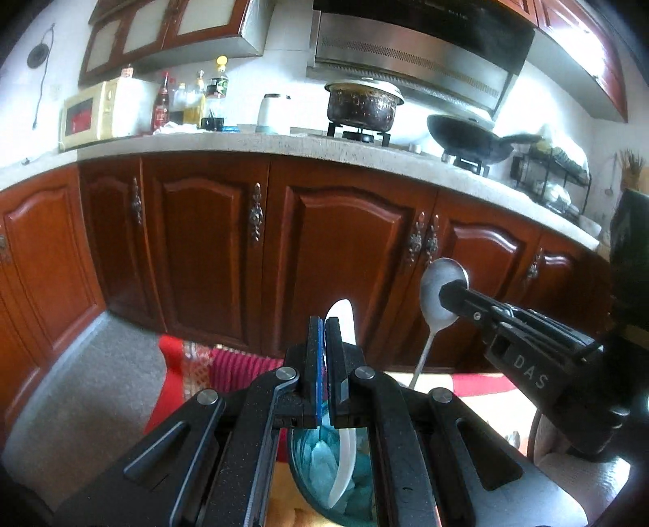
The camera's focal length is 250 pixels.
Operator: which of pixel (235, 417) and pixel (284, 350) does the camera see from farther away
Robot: Pixel (284, 350).
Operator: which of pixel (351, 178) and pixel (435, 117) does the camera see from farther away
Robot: Pixel (435, 117).
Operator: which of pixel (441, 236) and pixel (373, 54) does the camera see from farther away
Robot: Pixel (373, 54).
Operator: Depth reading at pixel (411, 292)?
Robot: 66.3 cm.
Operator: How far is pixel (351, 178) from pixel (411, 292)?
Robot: 35.1 cm.
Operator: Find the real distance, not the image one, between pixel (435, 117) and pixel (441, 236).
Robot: 43.0 cm.
